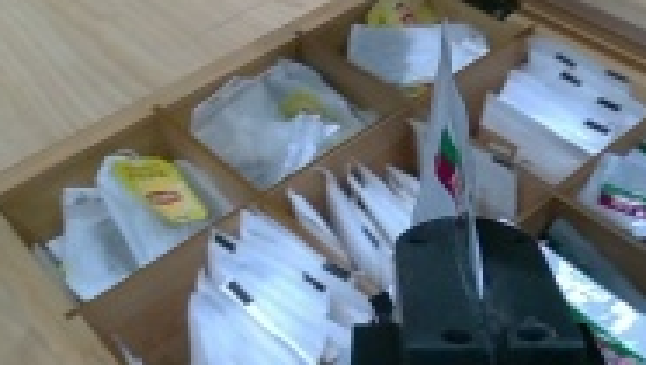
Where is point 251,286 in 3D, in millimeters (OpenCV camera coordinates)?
(-21, 32, 234)

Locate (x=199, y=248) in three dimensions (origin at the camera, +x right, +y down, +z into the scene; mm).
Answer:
(-39, 22, 248)

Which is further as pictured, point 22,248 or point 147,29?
point 147,29

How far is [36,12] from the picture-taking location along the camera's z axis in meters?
0.513

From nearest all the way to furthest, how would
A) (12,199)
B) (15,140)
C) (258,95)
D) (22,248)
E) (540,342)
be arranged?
(540,342) < (22,248) < (12,199) < (258,95) < (15,140)

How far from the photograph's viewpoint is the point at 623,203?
23.7 cm

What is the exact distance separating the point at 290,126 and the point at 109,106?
182mm

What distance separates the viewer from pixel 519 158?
0.274m

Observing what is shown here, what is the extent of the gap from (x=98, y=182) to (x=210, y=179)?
0.039 m

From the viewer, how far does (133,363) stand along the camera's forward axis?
0.718 ft

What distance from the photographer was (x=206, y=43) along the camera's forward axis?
0.466 metres

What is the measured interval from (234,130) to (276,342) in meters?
0.111

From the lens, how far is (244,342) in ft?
0.720

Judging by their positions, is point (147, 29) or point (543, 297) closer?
point (543, 297)

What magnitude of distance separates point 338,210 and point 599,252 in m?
0.087

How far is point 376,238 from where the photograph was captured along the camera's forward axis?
0.237m

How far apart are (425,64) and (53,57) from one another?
254mm

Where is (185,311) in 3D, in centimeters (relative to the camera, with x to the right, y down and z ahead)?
(-4.5, 4.3, 25.6)

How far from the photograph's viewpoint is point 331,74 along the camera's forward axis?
1.031ft

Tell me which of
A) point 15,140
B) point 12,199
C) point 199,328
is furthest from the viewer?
point 15,140

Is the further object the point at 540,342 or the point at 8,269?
the point at 8,269

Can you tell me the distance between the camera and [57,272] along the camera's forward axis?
269 millimetres

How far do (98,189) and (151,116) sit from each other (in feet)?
0.130
